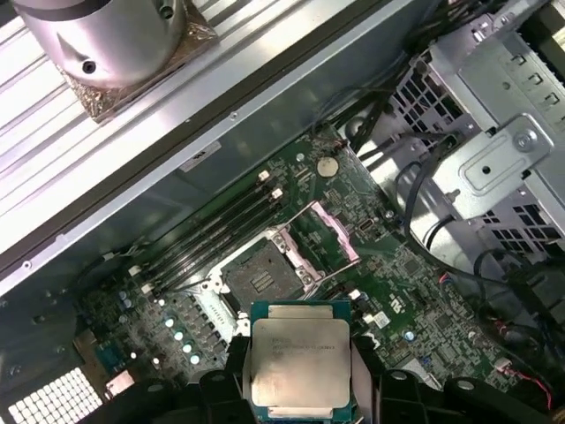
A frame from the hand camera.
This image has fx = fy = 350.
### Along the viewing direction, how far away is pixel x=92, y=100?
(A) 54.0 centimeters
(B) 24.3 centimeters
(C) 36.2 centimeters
C

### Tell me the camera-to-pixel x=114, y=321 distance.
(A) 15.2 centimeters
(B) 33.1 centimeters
B

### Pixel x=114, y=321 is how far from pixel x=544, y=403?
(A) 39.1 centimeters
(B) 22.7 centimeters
A

